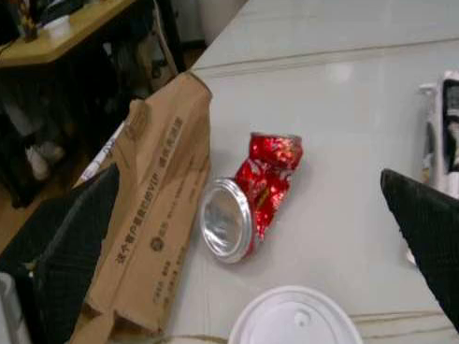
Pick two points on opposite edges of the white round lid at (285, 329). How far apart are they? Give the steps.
Real span: about 8.3 cm
Edge pixels: (232, 329), (357, 329)
Span in pixels = 357 - 232 = 125 px
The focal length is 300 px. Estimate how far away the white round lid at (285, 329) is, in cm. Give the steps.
Depth = focal length * real span / span in pixels = 300 * 8.3 / 125 = 19.9 cm
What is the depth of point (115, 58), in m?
2.181
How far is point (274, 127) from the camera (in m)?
0.385
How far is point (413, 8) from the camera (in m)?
0.507
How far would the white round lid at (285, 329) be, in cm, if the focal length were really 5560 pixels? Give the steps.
Depth = focal length * real span / span in pixels = 5560 * 8.3 / 125 = 369.2 cm
